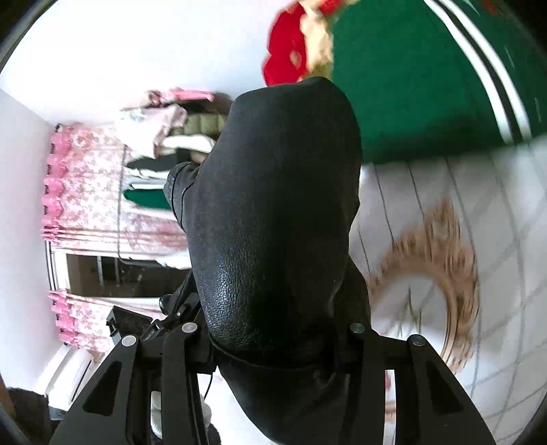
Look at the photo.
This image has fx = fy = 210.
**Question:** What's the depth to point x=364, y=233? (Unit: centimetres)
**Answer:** About 31.5 centimetres.

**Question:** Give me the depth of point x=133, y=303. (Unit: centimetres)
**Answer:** Its depth is about 157.1 centimetres.

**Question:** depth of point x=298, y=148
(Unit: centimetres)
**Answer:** Around 7.5 centimetres.

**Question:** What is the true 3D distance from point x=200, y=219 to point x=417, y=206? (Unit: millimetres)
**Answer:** Best guess: 252 millimetres.

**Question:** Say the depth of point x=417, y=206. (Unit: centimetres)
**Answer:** I'd estimate 21.8 centimetres.

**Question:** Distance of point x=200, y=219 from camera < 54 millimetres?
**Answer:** no

